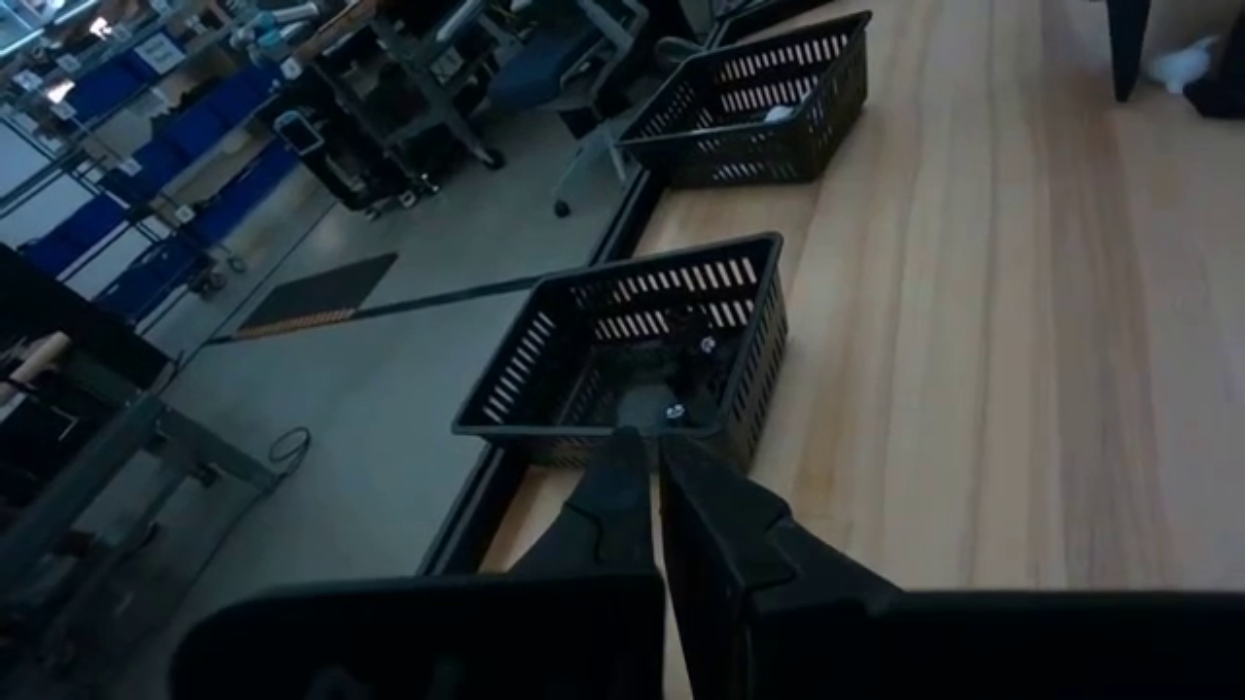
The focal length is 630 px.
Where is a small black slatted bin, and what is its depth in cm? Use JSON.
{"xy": [703, 137], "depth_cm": 40.6}
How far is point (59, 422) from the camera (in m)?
1.925
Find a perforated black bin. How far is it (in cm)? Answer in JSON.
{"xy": [646, 337], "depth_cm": 36.1}
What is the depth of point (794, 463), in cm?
26.5
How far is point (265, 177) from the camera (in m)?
4.790
